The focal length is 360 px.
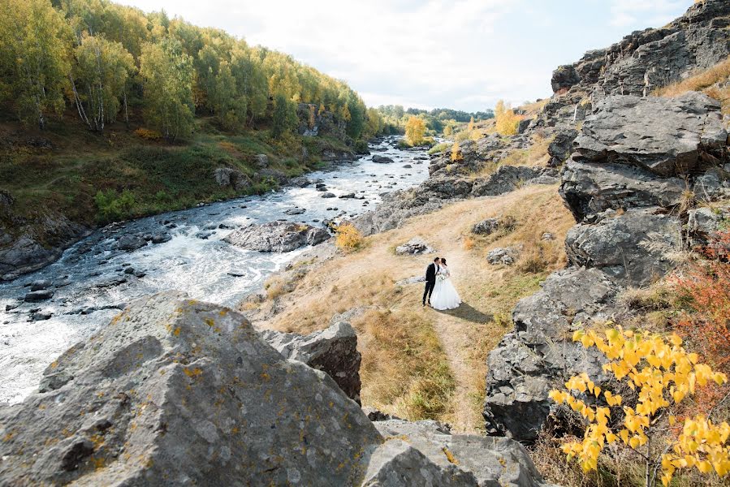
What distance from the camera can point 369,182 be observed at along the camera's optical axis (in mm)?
64188

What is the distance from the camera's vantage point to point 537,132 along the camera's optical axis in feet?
162

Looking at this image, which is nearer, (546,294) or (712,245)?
(712,245)

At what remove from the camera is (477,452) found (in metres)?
4.65

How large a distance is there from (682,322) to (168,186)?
55.8m

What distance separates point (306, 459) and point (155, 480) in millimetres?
1333

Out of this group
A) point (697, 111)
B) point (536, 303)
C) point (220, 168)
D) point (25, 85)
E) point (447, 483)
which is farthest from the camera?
point (220, 168)

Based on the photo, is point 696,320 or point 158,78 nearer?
point 696,320

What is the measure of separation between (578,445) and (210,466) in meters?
3.87

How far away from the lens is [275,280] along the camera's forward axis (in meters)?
27.5

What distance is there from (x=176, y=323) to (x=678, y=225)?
38.7 ft

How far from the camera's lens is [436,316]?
16141 mm

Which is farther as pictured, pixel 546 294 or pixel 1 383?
pixel 1 383

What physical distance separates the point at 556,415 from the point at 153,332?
7749 mm

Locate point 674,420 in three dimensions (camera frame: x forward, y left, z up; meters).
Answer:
(3.83, -3.25, -1.86)

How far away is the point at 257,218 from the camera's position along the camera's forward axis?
145 feet

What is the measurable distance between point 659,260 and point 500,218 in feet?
51.4

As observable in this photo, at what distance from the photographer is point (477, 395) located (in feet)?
35.0

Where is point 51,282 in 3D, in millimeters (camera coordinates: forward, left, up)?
(27469, 23656, -2972)

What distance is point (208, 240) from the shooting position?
123ft

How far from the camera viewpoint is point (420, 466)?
12.3 feet

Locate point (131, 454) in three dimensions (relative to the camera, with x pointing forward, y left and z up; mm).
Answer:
(3039, 1953, -1759)

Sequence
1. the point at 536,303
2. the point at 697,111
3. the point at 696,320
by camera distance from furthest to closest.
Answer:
the point at 697,111 → the point at 536,303 → the point at 696,320
